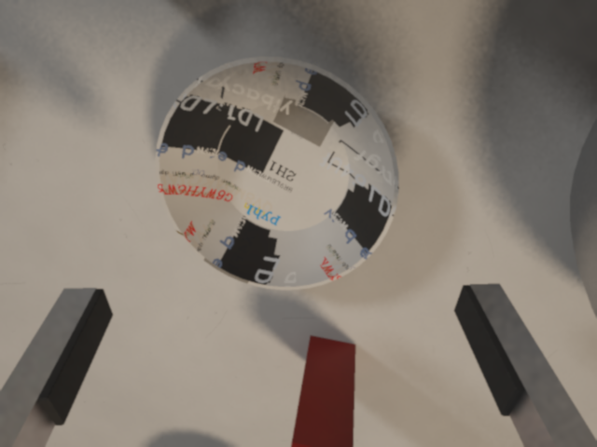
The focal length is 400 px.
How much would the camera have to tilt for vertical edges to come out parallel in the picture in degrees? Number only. 62
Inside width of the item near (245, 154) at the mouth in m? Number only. 0.09
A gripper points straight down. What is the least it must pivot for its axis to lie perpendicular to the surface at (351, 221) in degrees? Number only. 48
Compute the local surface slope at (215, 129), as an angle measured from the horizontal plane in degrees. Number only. 47
